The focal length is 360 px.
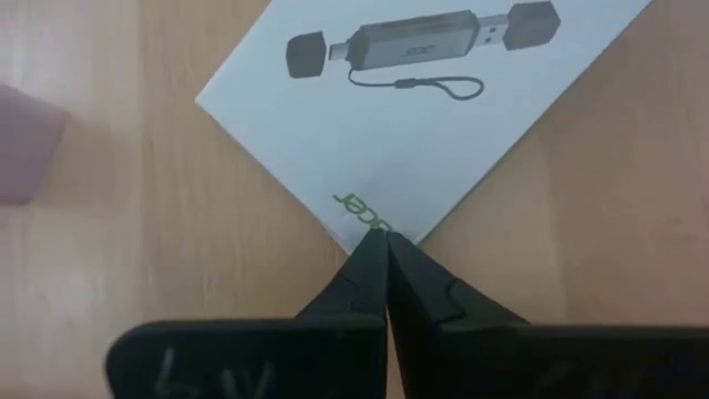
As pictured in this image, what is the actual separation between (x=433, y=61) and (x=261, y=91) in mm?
52

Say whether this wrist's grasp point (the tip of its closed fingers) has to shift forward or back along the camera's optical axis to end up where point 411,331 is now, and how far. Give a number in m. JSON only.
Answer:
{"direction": "back", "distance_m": 0.033}

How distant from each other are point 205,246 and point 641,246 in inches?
5.52

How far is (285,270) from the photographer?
119 millimetres

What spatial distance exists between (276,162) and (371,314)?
2.49 inches

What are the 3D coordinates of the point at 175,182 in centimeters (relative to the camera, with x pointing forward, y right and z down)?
(12.6, -6.2, -0.6)

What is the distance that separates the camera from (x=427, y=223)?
0.341 feet

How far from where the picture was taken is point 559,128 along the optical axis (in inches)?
4.61

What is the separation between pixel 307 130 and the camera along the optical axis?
107 mm

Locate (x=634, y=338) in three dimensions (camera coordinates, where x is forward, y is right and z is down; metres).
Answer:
(0.038, 0.030, 0.015)

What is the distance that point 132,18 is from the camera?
13.6cm

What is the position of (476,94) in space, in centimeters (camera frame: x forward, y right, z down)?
(9.9, 3.4, -2.9)

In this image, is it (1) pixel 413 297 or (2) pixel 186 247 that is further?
(2) pixel 186 247

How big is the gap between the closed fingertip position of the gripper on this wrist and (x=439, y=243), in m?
0.019

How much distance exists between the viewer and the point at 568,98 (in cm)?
11.8

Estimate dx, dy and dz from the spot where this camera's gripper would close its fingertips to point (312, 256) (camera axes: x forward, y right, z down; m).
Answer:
(0.009, -0.024, 0.000)

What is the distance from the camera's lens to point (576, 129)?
4.59 inches

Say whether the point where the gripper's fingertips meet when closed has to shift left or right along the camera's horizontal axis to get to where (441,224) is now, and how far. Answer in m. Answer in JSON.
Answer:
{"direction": "right", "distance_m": 0.018}

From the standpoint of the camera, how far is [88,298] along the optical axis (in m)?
0.123

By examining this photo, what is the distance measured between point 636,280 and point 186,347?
128 millimetres

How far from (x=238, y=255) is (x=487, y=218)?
83 millimetres

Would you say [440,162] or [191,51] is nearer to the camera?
[440,162]

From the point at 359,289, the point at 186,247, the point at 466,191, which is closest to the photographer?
the point at 359,289

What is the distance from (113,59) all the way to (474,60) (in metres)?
0.130

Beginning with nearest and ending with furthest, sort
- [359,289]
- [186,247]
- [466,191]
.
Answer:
[359,289] → [466,191] → [186,247]

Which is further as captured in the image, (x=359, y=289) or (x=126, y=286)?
(x=126, y=286)

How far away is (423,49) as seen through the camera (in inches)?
3.96
